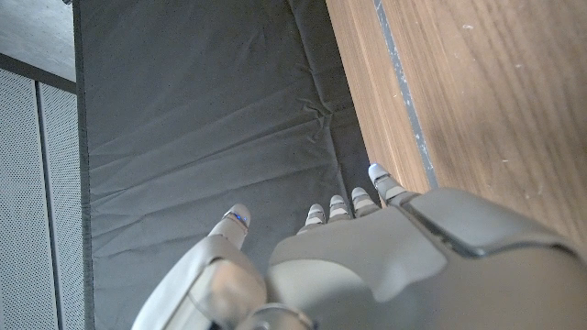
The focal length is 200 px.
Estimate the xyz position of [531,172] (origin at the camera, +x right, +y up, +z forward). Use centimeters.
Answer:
(13.4, -0.1, 11.3)

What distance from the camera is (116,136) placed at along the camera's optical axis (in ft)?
2.095

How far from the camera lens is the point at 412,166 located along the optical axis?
0.860ft

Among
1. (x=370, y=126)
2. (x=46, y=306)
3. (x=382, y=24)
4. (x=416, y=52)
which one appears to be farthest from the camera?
(x=46, y=306)

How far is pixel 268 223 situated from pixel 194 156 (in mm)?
271

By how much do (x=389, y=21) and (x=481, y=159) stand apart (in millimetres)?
170

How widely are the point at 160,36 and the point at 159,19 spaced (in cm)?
5.6

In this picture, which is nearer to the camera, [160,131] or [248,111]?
[248,111]

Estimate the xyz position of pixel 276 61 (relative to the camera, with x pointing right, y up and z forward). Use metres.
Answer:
(-0.034, 0.270, 0.552)

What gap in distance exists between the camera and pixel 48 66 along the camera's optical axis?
1138 mm

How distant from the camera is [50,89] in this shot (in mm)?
1149

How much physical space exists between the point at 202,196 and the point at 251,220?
154mm

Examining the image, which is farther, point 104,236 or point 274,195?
point 104,236

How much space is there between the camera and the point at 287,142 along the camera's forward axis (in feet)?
1.704

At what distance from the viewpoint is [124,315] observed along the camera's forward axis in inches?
21.72

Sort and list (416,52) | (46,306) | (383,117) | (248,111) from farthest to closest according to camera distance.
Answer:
(46,306) → (248,111) → (383,117) → (416,52)

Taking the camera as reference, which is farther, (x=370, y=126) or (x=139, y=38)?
(x=139, y=38)

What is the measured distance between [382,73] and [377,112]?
0.073m

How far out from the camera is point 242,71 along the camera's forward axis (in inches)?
22.43

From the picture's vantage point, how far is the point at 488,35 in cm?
11.9

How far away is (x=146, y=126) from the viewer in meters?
0.619

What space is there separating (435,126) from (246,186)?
427 millimetres

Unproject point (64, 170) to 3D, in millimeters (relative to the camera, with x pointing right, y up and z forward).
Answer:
(-1207, 2, 1098)
